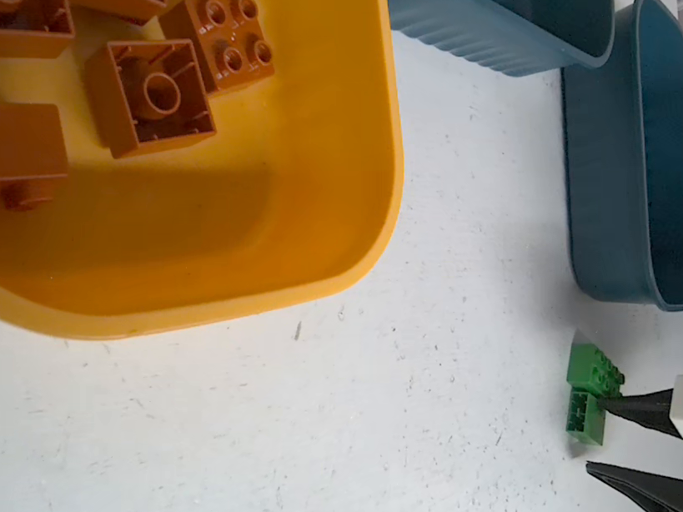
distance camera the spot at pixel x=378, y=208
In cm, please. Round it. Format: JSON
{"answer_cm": 22}
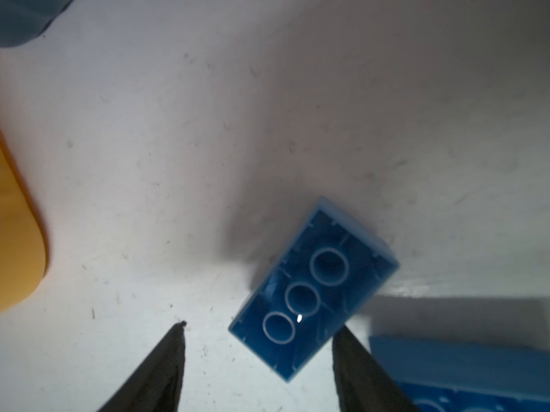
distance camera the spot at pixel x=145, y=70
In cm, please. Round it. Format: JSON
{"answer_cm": 11}
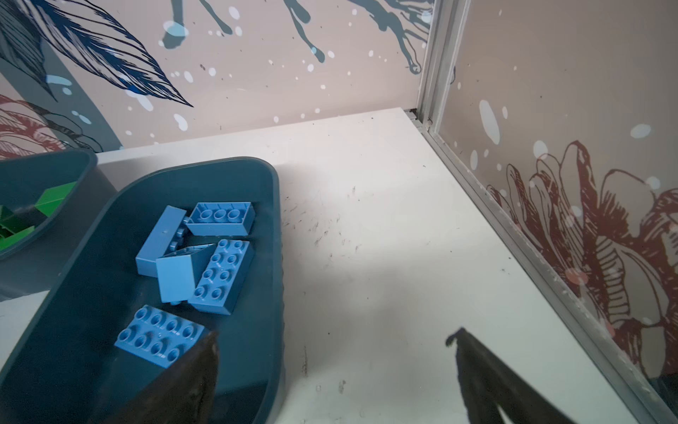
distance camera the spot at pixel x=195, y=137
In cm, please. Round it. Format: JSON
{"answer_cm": 44}
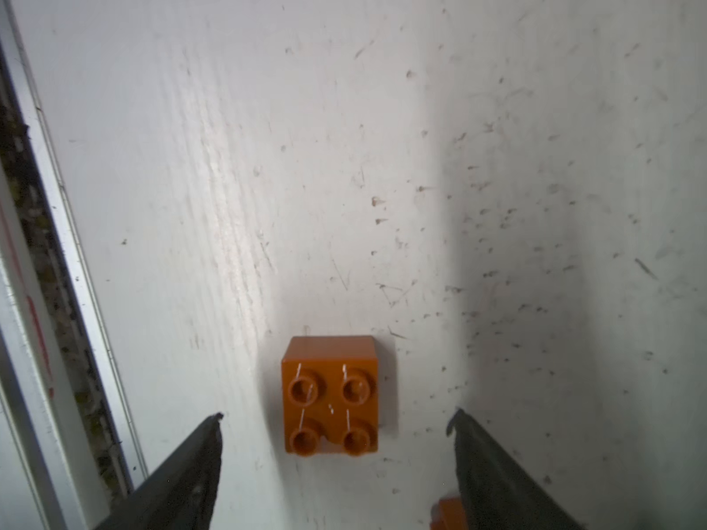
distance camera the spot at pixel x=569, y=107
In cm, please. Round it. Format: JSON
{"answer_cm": 11}
